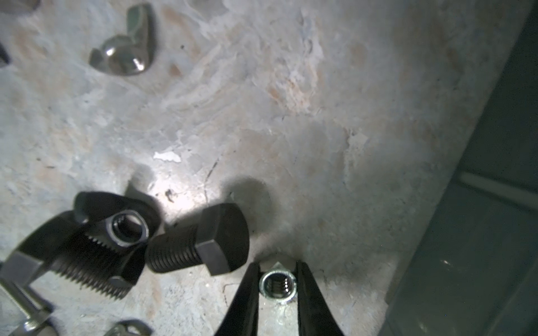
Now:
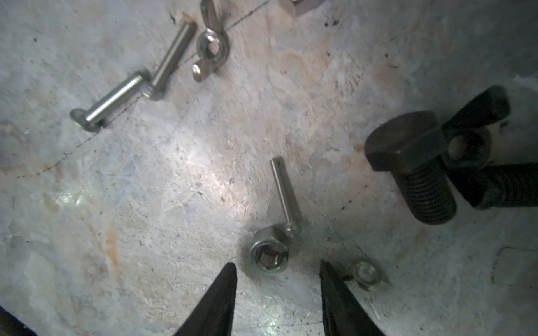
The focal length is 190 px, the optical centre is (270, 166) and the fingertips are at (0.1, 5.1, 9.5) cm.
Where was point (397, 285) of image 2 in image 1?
[161, 334]
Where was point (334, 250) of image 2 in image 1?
[94, 322]
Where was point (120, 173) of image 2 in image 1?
out of view
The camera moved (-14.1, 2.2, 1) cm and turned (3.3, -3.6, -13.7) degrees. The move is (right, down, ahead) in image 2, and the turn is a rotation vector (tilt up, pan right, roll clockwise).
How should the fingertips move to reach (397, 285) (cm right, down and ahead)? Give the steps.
Match in image 1: (161, 334)
Lens distortion: small
Corrected for the turn = (161, 334) rotated by (-3.3, 3.6, 13.7) degrees = (134, 317)
Disparity in x = 134 - 397 = -263 px
Pixels from centre = 134 - 270 = -136 px
Depth = (focal length * move right - pixels from centre * move ahead) / disparity = (190 * (-14.1) - (-136) * 1) / (-263) = (-2679 - (-136)) / (-263) = -2543 / (-263) = 9.7 cm
Right of the camera: about 6.5 cm
Down from the camera: about 5.7 cm
Offset = (right, down, depth) - fingertips = (6.5, 5.7, 9.7) - (0.1, 5.1, 9.5) = (6.4, 0.6, 0.2) cm
Between the fingers? no
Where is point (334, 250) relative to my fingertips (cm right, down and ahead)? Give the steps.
Match in image 1: (94, 322)
Lens distortion: small
Corrected for the turn = (94, 322) rotated by (-3.3, 3.6, 13.7) degrees = (76, 286)
Disparity in x = 76 - 334 = -258 px
Pixels from centre = 76 - 270 = -194 px
Depth = (focal length * move right - pixels from centre * move ahead) / disparity = (190 * (-14.1) - (-194) * 1) / (-258) = (-2679 - (-194)) / (-258) = -2485 / (-258) = 9.6 cm
Right of the camera: about 3.2 cm
Down from the camera: about 4.0 cm
Offset = (right, down, depth) - fingertips = (3.2, 4.0, 9.6) - (0.1, 5.1, 9.5) = (3.1, -1.1, 0.1) cm
Between the fingers? maybe
